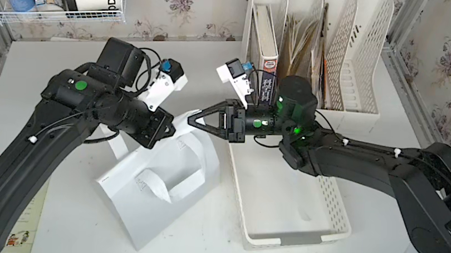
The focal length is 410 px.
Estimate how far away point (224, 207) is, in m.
0.907
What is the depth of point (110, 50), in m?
0.594
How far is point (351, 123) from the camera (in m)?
0.984
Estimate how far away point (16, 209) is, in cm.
50.9
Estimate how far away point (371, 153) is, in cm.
57.5
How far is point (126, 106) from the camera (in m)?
0.624
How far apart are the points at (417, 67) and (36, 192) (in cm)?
111.0
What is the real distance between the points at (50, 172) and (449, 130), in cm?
101.1
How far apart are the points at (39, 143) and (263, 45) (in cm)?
53.9
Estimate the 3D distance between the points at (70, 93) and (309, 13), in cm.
72.9
